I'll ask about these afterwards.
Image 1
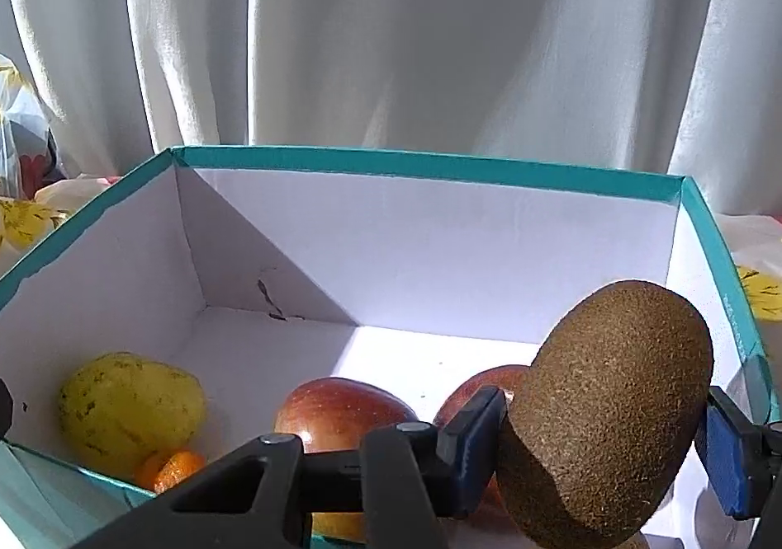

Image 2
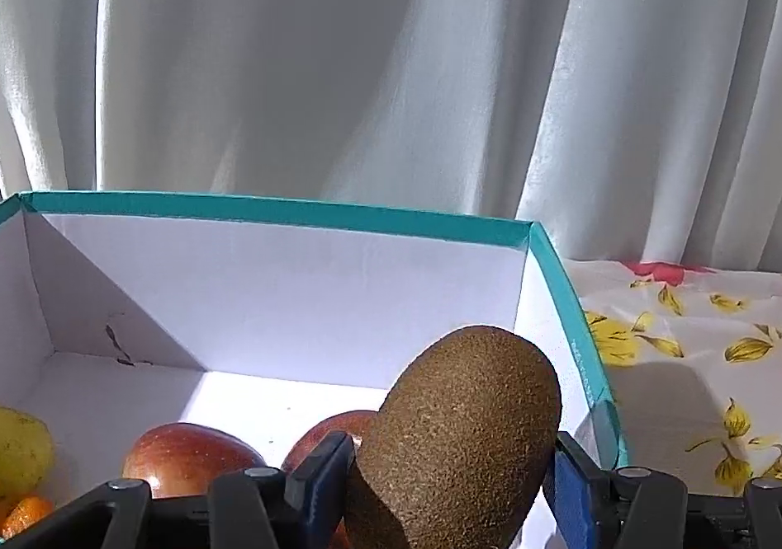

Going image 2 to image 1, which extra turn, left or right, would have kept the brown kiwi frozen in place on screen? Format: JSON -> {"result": "right"}
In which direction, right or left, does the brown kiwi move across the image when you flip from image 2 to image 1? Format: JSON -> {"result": "right"}
